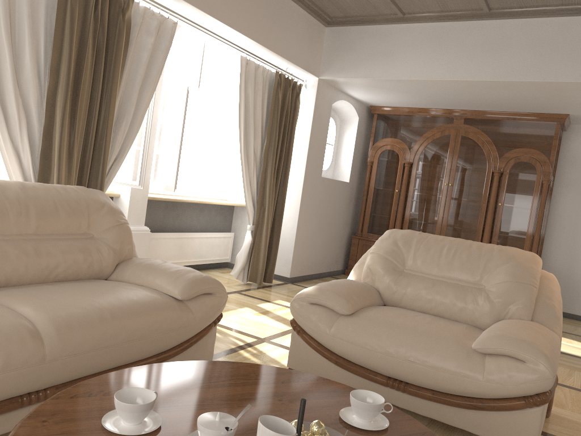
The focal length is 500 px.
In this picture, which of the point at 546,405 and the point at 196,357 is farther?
the point at 196,357

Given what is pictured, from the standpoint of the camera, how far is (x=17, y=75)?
296 cm

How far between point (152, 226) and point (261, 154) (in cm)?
131

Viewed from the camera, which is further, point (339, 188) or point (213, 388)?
point (339, 188)

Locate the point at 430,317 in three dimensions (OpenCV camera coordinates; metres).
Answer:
(0.75, 0.53, 2.69)

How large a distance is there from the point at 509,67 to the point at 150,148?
3284 millimetres

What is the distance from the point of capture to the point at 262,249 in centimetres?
517

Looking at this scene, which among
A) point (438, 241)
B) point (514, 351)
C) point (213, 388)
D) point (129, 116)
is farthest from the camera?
point (129, 116)

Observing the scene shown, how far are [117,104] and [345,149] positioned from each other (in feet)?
12.2

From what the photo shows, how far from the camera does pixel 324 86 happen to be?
5679 millimetres

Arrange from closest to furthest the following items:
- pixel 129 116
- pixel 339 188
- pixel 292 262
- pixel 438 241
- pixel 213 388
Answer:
1. pixel 213 388
2. pixel 438 241
3. pixel 129 116
4. pixel 292 262
5. pixel 339 188

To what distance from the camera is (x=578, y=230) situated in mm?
5986

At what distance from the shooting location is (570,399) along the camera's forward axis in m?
3.14

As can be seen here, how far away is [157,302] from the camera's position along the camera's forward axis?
7.51 feet

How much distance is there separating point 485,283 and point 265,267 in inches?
117

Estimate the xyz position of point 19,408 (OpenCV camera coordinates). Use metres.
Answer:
(-0.94, 0.66, 1.74)

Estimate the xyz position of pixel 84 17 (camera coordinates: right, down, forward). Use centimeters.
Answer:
(-129, -126, 316)

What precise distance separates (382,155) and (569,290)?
279 centimetres

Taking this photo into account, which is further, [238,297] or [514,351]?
[238,297]

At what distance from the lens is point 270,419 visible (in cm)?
112

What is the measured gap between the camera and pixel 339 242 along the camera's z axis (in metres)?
6.66

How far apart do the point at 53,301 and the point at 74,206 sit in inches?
27.5

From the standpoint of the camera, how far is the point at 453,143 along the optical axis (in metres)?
6.20
